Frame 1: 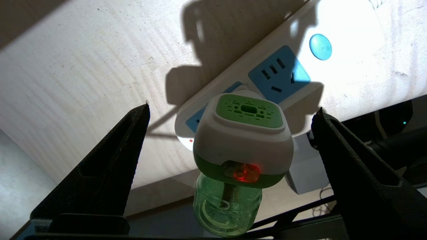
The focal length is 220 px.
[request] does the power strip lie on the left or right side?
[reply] right
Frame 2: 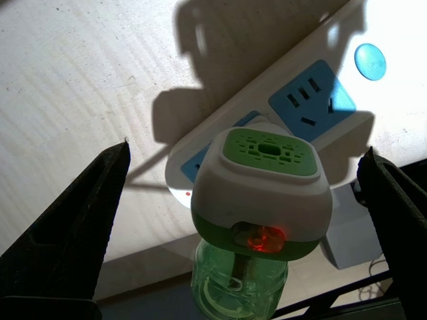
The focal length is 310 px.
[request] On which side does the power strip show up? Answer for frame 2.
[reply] right
